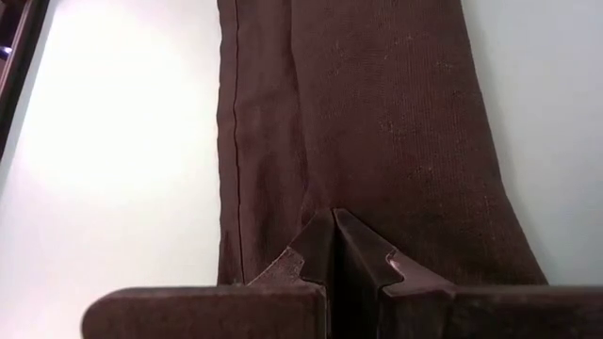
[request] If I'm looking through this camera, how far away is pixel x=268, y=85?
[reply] About 14.3 centimetres
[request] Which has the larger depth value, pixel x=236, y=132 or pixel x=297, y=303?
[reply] Pixel x=236, y=132
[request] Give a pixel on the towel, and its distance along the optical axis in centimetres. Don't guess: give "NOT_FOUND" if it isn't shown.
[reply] x=378, y=122, 11.0 centimetres
